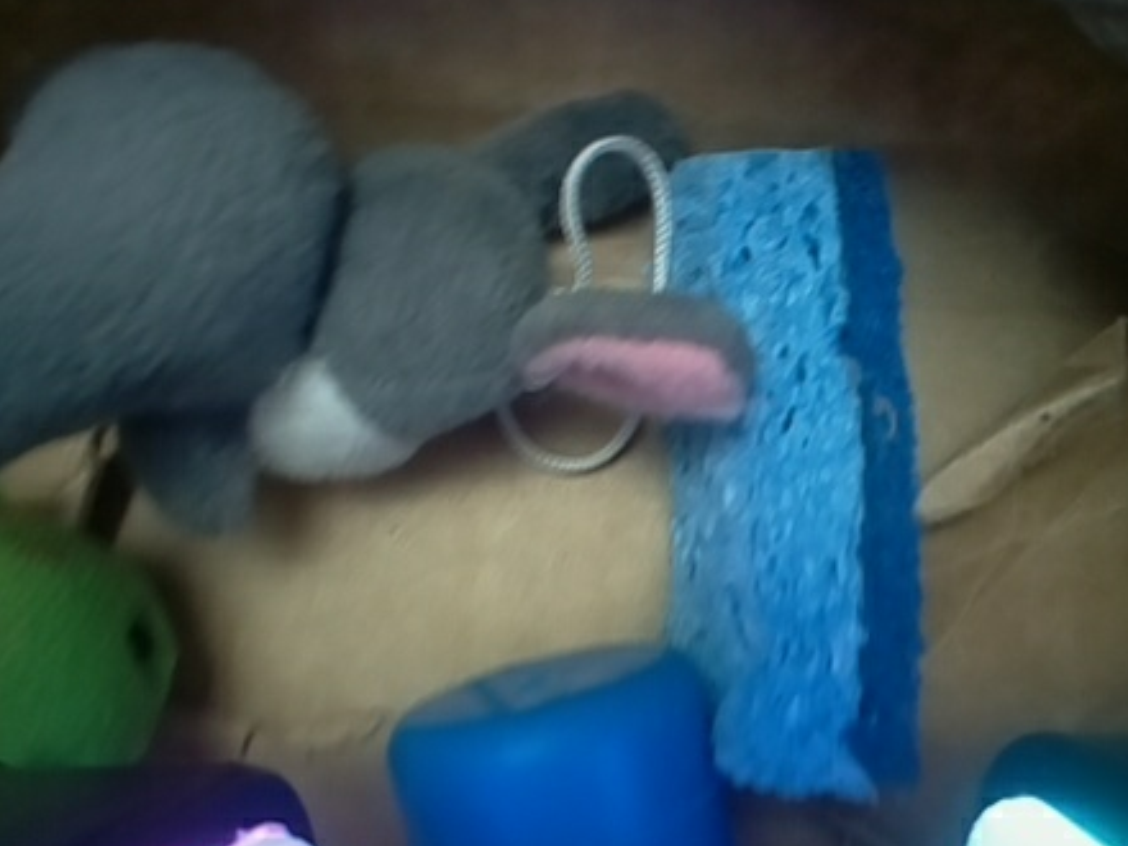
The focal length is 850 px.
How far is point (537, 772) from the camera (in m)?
0.074
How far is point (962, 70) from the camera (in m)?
0.098
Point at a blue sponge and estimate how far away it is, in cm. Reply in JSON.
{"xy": [793, 534], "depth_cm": 8.1}
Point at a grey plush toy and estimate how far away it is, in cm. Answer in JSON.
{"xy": [173, 267], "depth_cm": 6.8}
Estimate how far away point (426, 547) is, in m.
0.107
